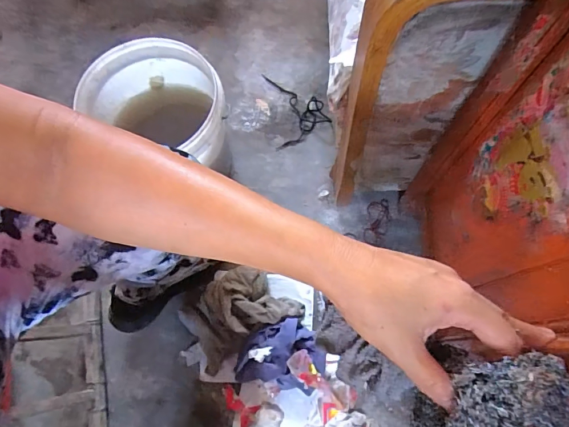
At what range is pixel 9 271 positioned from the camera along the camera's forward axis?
1.227 feet

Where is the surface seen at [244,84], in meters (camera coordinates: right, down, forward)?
(-0.098, -0.315, 0.990)

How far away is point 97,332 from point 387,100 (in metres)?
0.675

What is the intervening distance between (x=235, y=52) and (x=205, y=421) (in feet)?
2.731

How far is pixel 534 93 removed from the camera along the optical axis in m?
0.361

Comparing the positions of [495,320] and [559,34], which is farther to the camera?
[559,34]

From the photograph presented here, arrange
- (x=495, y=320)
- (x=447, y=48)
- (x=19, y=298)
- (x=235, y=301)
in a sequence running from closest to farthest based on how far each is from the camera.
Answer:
(x=495, y=320), (x=19, y=298), (x=447, y=48), (x=235, y=301)

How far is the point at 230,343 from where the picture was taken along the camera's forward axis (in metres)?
0.771

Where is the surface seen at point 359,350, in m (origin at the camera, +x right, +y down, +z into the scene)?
(0.058, 0.105, 0.311)

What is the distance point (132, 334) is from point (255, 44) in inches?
29.06

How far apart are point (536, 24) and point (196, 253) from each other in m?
0.352

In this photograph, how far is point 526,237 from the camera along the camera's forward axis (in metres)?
0.366

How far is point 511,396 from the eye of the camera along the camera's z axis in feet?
0.798

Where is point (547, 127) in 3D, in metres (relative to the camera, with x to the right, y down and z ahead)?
(0.215, -0.071, 0.332)

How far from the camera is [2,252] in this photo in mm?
369

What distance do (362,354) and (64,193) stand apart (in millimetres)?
251

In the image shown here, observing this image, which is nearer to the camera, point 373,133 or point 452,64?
point 452,64

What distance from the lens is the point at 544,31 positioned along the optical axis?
340 mm

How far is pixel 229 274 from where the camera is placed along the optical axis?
794mm

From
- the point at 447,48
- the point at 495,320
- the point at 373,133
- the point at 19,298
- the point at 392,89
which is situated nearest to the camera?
the point at 495,320

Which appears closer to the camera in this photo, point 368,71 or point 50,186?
point 50,186

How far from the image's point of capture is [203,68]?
2.499ft

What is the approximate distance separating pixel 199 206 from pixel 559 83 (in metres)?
0.299
